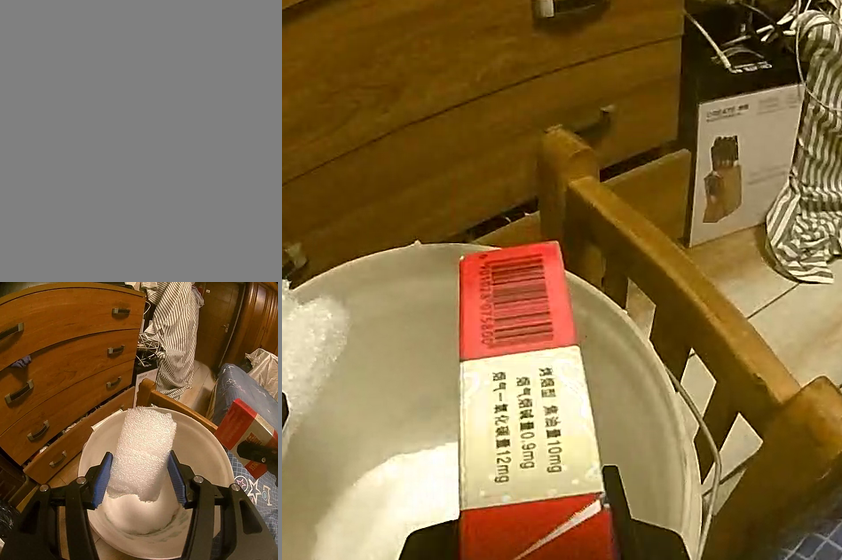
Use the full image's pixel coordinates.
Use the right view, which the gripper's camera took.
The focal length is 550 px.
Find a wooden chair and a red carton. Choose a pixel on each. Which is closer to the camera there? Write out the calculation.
Wooden chair: at (687, 290), depth ≈ 26.0 cm
Red carton: at (536, 476), depth ≈ 9.2 cm
Depths: 9.2 < 26.0
Closer: red carton
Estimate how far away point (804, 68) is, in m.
0.715
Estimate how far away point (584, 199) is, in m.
0.305
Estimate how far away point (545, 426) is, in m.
0.098
